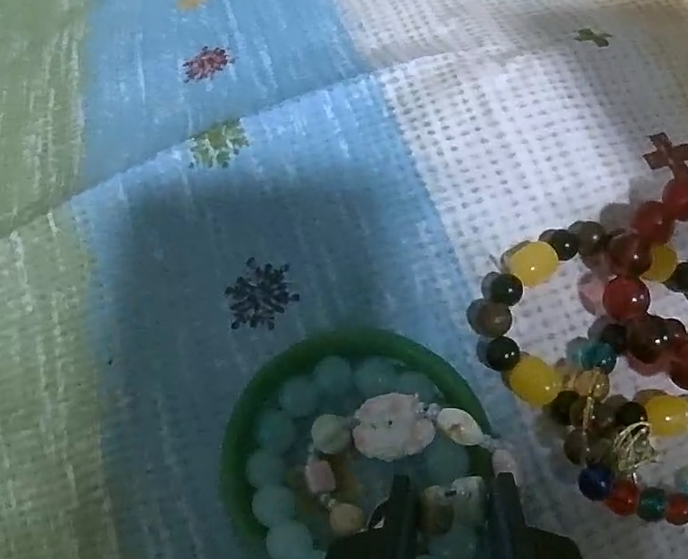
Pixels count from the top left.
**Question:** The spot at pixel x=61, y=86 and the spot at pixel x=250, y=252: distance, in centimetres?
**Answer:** About 14.4 centimetres.

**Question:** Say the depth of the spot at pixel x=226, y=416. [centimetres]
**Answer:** I'd estimate 15.0 centimetres.

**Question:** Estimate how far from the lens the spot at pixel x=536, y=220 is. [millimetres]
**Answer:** That's 160 millimetres.

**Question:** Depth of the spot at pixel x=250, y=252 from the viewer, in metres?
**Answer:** Approximately 0.170 metres.

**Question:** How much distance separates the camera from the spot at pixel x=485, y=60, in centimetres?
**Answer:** About 18.9 centimetres from the camera.

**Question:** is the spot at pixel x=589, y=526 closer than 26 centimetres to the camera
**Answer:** Yep.

